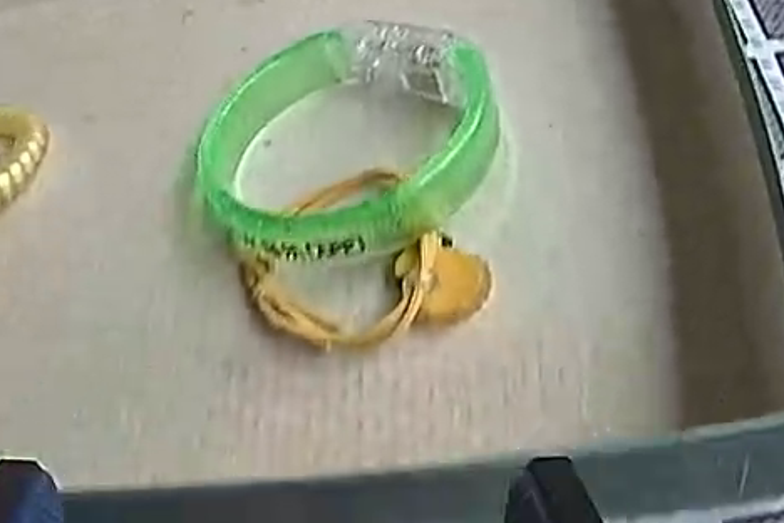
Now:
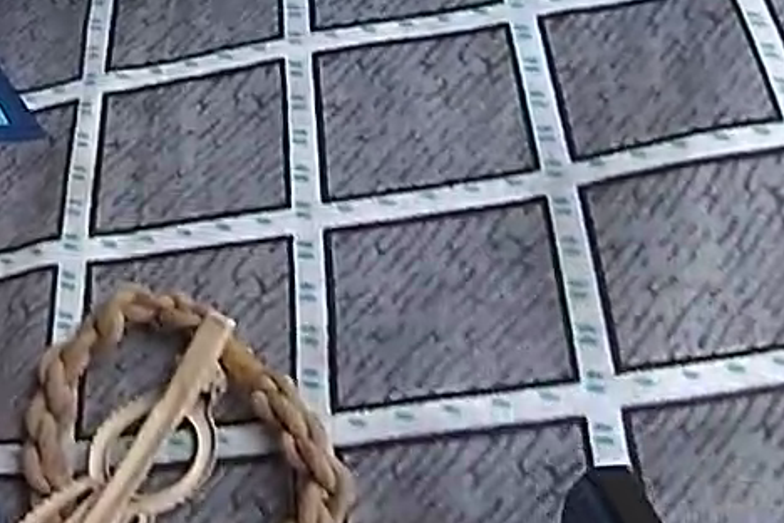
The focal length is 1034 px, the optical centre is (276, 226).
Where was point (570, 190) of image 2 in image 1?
out of view
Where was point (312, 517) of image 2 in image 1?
out of view
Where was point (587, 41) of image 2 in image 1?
out of view
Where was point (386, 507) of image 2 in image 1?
out of view
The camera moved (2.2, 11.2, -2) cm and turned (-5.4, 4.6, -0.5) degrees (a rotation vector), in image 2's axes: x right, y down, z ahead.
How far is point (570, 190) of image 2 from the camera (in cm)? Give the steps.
Same point in image 1: out of view, so can't triangulate
Depth by eye ≈ 16.6 cm
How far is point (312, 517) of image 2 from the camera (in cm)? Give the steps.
Same point in image 1: out of view, so can't triangulate
Depth by eye ≈ 14.2 cm
